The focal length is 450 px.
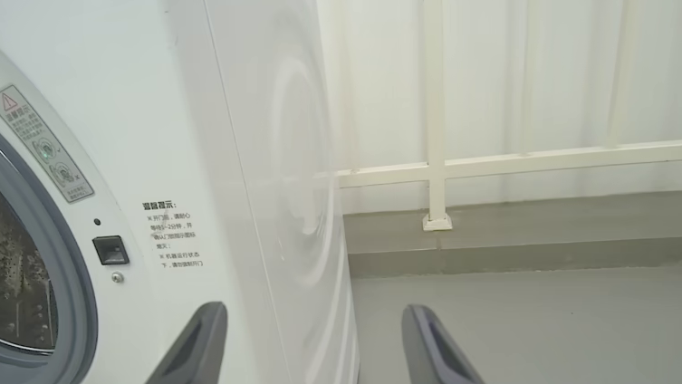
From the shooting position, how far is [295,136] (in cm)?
43.7

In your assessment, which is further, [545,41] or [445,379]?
[545,41]

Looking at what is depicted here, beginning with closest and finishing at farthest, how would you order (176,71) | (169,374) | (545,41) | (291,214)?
(169,374) → (176,71) → (291,214) → (545,41)

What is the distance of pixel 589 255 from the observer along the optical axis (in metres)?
0.987

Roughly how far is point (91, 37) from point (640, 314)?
3.156 feet

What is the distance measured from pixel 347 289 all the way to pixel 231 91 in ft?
1.544

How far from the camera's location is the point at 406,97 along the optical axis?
40.62 inches

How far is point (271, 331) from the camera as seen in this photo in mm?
330

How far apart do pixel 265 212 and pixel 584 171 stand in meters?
1.017

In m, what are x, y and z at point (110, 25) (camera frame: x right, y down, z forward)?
(-0.120, -0.087, 0.228)

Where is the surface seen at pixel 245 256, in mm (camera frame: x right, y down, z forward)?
(-65, 44, 293)

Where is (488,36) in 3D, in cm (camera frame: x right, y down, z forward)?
(30.6, -32.2, 99.4)

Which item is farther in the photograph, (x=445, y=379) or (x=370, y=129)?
(x=370, y=129)

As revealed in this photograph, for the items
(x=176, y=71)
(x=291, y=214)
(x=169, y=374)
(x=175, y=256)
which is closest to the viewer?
(x=169, y=374)

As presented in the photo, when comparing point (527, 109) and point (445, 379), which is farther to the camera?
point (527, 109)

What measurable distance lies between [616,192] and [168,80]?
1183mm

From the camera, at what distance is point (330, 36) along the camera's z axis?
0.995 meters

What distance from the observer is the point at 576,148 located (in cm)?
102.2

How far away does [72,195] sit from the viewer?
0.286m

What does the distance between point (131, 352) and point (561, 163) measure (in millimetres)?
968

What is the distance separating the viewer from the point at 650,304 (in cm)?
85.7

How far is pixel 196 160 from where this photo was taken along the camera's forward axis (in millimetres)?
249

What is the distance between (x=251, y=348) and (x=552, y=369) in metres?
0.640
